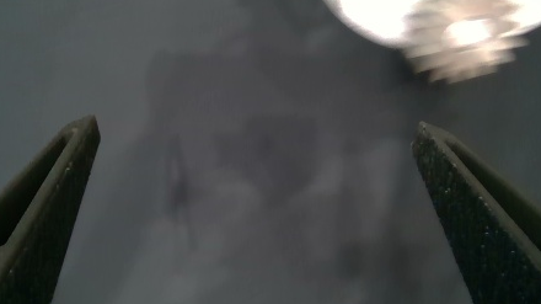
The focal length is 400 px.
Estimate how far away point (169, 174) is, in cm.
26.5
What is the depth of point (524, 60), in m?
0.214
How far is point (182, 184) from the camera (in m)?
0.268
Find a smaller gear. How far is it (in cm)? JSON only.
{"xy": [464, 41], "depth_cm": 20.4}
